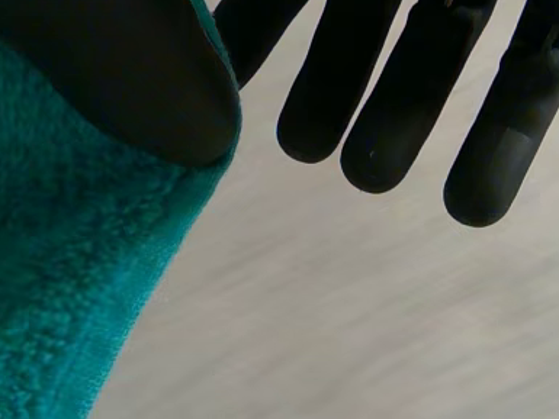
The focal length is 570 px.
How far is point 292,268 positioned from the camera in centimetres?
54.9

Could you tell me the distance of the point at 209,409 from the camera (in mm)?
529

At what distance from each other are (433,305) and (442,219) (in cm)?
8.6

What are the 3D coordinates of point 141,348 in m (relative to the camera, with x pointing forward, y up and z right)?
(0.525, -0.127, -0.125)

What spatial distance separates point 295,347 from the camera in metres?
0.544

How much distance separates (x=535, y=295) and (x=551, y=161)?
0.142 m

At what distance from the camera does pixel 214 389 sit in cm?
53.1

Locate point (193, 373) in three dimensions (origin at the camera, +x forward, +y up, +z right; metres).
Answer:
(0.530, -0.151, -0.078)

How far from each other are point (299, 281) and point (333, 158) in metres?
0.125

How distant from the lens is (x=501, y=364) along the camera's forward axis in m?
0.569

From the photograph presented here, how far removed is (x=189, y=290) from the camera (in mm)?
535

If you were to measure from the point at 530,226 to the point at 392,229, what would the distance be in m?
0.150

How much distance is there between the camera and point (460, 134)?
581 millimetres

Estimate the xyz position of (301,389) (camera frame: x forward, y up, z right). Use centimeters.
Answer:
(54.2, -17.1, 2.1)

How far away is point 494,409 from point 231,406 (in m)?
0.263

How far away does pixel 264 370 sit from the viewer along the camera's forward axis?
539 mm

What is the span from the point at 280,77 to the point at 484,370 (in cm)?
35.6

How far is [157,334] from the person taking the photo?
528 mm
